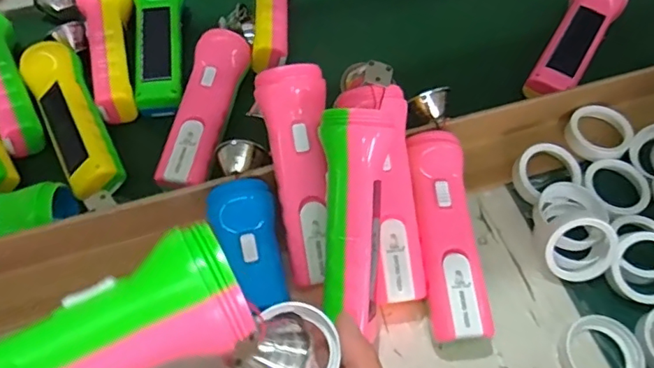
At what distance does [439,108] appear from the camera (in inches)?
18.03

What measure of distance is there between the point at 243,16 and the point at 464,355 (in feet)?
1.251

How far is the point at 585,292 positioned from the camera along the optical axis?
0.428 m

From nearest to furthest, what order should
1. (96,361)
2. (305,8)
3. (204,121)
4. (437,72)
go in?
1. (96,361)
2. (204,121)
3. (437,72)
4. (305,8)

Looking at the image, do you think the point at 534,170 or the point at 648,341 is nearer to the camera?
the point at 648,341

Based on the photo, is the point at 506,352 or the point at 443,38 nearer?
the point at 506,352

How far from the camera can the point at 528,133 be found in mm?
490

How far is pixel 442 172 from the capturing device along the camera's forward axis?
1.382ft

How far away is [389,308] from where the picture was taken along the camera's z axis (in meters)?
0.414

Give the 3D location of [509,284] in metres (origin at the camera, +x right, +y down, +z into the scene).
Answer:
(0.142, 0.078, 0.427)

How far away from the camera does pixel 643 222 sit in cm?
44.3

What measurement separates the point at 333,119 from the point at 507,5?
33.2cm

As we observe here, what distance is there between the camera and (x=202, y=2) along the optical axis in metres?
0.613

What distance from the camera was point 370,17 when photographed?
1.953ft

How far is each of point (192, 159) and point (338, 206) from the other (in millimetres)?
160

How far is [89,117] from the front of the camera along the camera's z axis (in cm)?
47.7

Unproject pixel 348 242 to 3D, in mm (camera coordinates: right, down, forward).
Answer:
(14, 38, 355)

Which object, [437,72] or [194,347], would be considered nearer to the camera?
[194,347]

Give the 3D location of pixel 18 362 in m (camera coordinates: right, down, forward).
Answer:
(-0.106, 0.061, 0.189)

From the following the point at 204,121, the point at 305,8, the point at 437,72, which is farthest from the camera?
the point at 305,8

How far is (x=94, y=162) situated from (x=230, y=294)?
289mm

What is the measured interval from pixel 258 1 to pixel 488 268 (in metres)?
0.331

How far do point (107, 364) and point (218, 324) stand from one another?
0.040m
